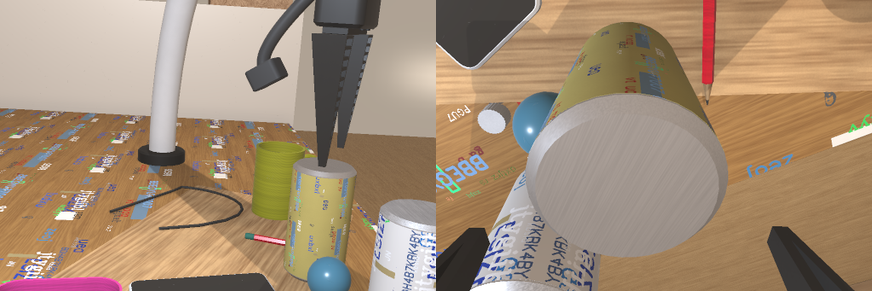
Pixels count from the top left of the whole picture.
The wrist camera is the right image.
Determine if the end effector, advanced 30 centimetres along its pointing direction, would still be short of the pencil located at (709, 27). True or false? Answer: false
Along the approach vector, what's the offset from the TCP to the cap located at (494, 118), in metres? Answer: 0.120 metres in the pointing direction.
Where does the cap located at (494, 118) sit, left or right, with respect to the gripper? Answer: Left, as far as I can tell.
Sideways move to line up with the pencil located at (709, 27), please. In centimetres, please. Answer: Close to 4.7 centimetres right.
